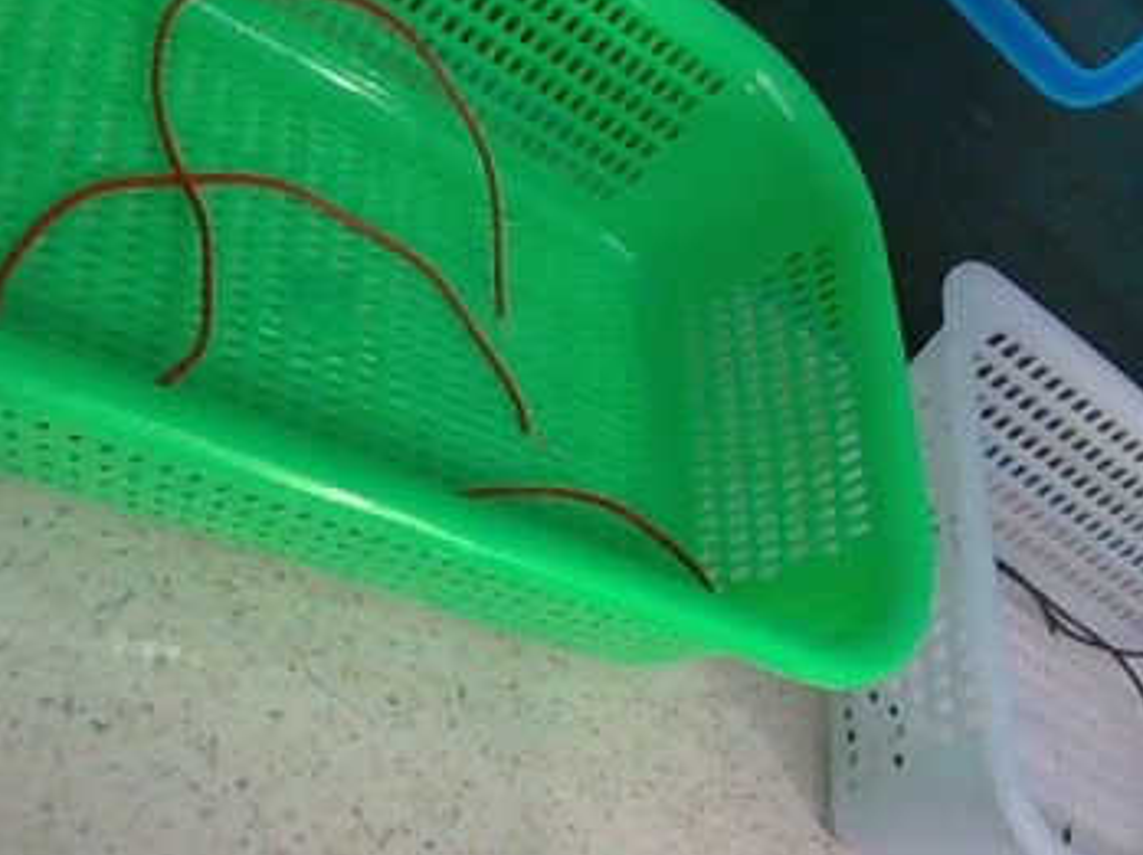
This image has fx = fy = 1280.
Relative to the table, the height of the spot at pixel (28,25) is 0.0cm.
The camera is 31.5cm above the table.
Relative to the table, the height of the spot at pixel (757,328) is 4.8cm.
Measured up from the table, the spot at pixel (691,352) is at 2.0cm.
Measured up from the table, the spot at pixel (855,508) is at 7.8cm.
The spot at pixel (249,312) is 0.0cm above the table.
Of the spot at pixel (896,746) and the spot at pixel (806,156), the spot at pixel (806,156) is higher.
